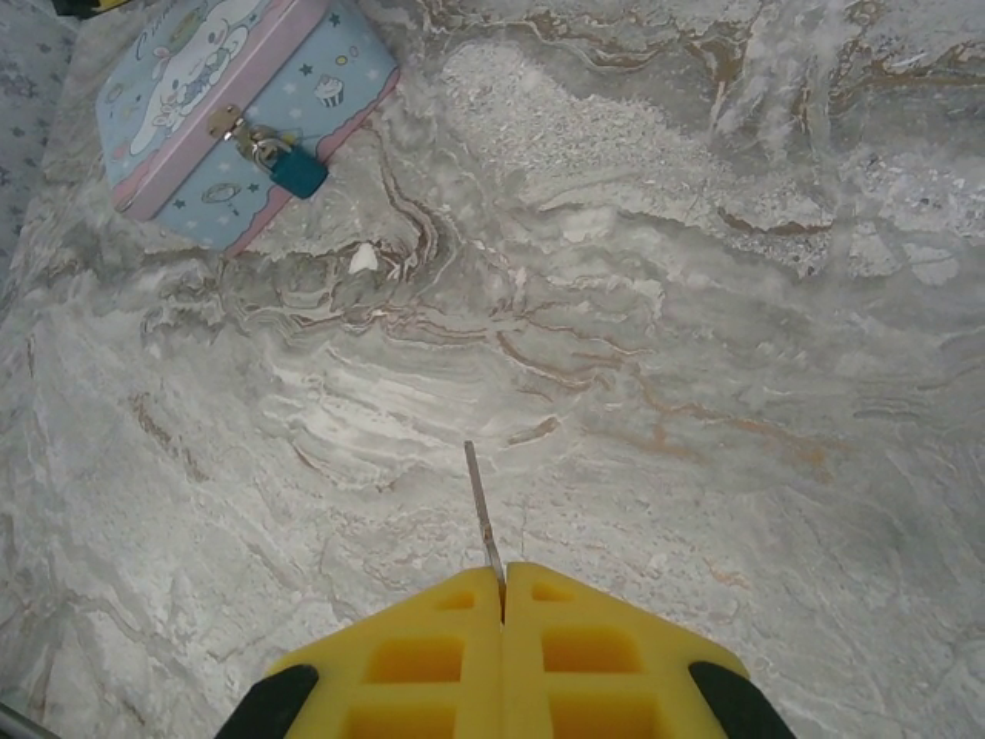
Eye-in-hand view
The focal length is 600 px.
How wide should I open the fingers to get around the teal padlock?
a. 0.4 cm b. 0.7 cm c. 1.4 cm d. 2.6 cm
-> d
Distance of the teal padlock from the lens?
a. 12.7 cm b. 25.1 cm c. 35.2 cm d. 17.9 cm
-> c
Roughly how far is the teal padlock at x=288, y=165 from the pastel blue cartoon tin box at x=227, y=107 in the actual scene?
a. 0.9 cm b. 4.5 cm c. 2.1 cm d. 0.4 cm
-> b
